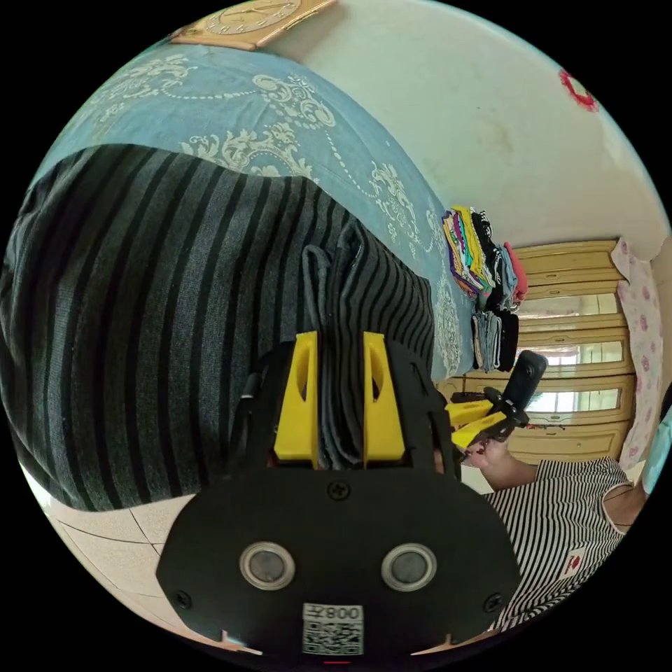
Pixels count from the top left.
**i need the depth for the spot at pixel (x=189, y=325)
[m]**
~0.194 m.

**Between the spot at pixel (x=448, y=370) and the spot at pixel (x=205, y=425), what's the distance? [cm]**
~116.0 cm.

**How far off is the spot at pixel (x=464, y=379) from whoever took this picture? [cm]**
~238.9 cm.

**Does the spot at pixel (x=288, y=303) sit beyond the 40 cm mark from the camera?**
No.

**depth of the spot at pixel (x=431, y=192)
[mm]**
~1196 mm.

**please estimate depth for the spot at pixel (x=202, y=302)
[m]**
~0.204 m.

